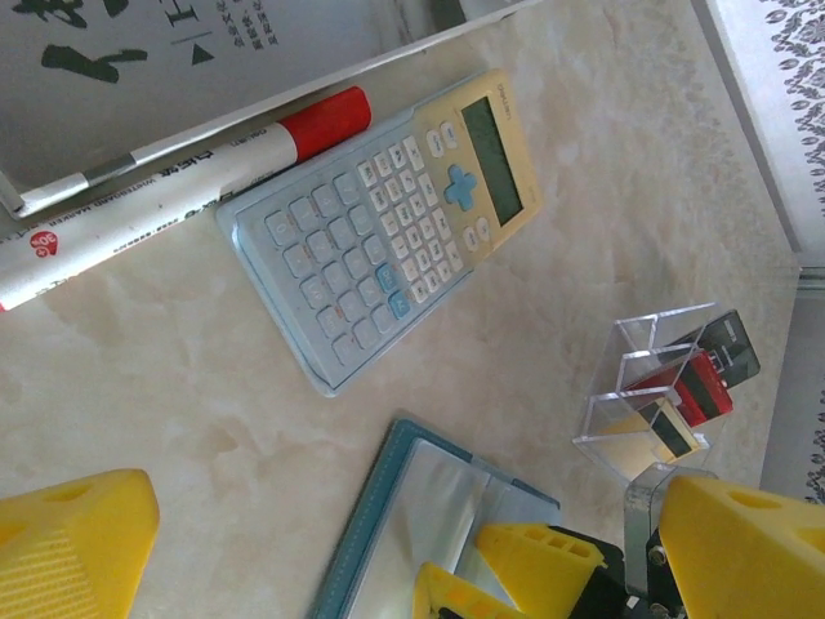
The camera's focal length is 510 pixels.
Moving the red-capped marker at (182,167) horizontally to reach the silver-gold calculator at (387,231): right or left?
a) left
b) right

b)

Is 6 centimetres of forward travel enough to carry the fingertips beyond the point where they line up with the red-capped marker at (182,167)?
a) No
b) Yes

a)

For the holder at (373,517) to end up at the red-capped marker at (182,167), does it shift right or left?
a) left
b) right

a)

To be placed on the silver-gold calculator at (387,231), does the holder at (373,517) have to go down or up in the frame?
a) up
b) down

a)

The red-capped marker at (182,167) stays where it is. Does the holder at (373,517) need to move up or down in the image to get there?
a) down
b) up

b)

